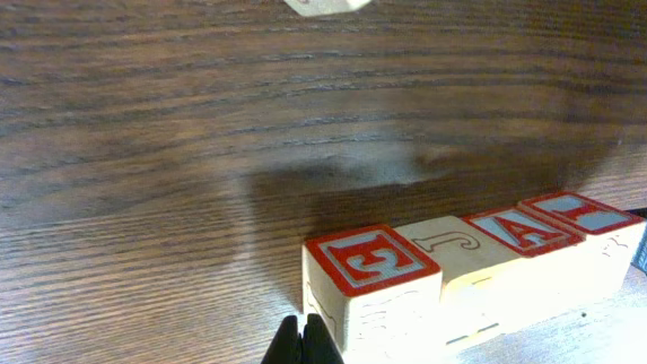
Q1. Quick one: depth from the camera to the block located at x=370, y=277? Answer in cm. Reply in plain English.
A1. From where the picture was taken, the block located at x=370, y=277 is about 9.6 cm away.

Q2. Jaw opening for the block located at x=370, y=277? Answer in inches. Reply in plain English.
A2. The block located at x=370, y=277 is roughly 1.6 in across.

